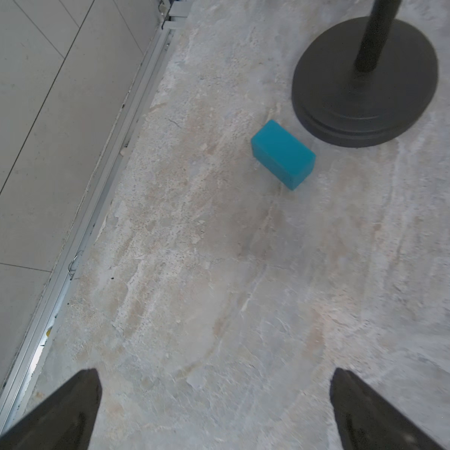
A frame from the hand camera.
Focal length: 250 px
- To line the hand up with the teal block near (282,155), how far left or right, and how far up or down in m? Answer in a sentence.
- Centering the claw on the teal block near (282,155) means moving it 0.052 meters right and 0.050 meters up.
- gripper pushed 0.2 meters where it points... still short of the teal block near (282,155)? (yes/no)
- No
